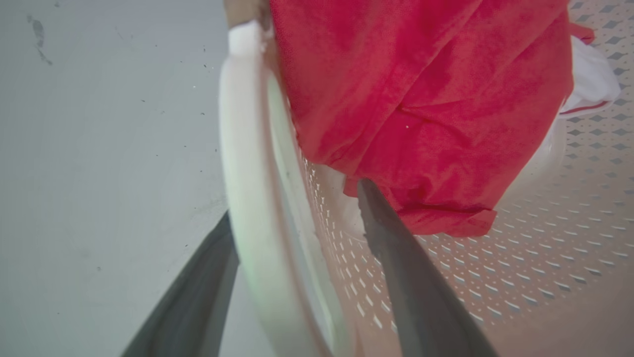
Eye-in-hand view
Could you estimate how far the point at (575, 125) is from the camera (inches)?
9.4
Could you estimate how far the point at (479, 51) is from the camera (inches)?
6.2
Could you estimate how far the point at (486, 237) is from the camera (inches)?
8.7
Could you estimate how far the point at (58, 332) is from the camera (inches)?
8.4
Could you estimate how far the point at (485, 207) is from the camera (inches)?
8.7
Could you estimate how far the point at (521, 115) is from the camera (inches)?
7.2
